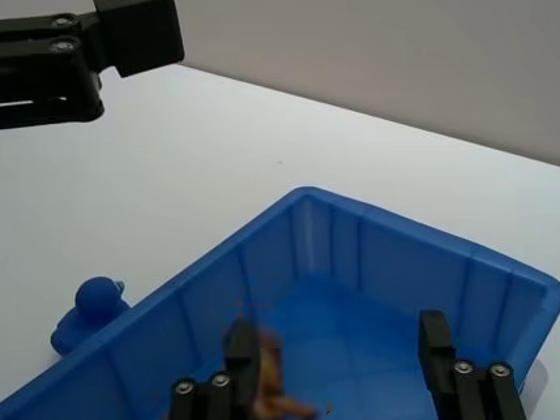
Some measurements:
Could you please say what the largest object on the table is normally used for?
Storing or carrying items
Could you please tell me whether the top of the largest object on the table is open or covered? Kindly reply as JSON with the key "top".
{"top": "open"}
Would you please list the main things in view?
Blue bin, blue toy duck, blurry brown object, black gripper parts, white table
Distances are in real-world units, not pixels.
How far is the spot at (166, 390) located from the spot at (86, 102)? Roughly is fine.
8 inches
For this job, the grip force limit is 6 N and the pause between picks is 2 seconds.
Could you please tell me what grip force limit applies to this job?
The grip force limit is 6 N.
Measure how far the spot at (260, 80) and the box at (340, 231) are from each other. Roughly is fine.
15 inches
